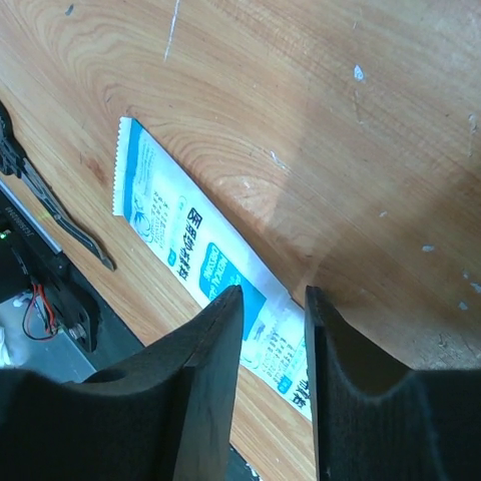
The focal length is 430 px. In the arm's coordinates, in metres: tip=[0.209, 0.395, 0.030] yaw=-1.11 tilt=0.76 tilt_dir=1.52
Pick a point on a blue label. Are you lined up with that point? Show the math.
Blue label: pixel (221, 276)
Where the gripper would land, going straight down: (282, 288)
Error right in the picture ≈ -0.029 m
Error up in the picture ≈ -0.007 m (as if seen from straight overhead; perspective puts the point's pixel above the landing spot)
Picture right, in the arm's axes = (cos(yaw), sin(yaw)) = (cos(-1.11), sin(-1.11)) = (0.445, -0.896)
Picture up, in the arm's axes = (-sin(yaw), cos(yaw)) = (0.896, 0.445)
Move = error right × picture right + error up × picture up = -0.029 × (0.445, -0.896) + (-0.007) × (0.896, 0.445) = (-0.019, 0.023) m
Goal = tip + move = (0.209, 0.395) + (-0.019, 0.023) = (0.190, 0.418) m
Length of the move = √((-0.019)² + 0.023²) = 0.030 m
Lined up (within 0.02 m)? 0.030 ≥ 0.02, so no
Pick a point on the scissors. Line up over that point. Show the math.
Scissors: pixel (6, 152)
Where the gripper would land, going straight down: (282, 288)
Error right in the picture ≈ -0.234 m
Error up in the picture ≈ 0.000 m
Picture right, in the arm's axes = (cos(yaw), sin(yaw)) = (cos(-1.11), sin(-1.11)) = (0.445, -0.896)
Picture up, in the arm's axes = (-sin(yaw), cos(yaw)) = (0.896, 0.445)
Move = error right × picture right + error up × picture up = -0.234 × (0.445, -0.896) + 0.000 × (0.896, 0.445) = (-0.104, 0.210) m
Goal = tip + move = (0.209, 0.395) + (-0.104, 0.210) = (0.105, 0.605) m
Length of the move = √((-0.104)² + 0.210²) = 0.234 m
Lined up already (within 0.02 m)? 0.234 ≥ 0.02, so no
